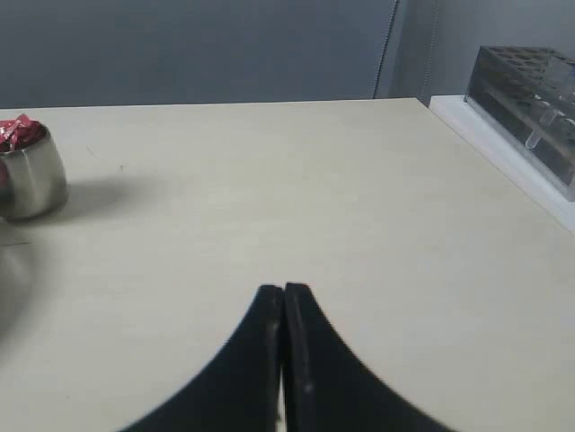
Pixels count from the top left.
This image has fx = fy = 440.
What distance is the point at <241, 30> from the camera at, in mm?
Its depth is about 824 mm.
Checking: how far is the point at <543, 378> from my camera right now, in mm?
About 309 mm.
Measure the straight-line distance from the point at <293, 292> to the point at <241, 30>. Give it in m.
I'd say 0.793 m.
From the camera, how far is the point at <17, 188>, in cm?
Depth: 39.3 cm.
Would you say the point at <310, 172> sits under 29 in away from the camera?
Yes.
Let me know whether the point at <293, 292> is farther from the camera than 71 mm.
Yes.
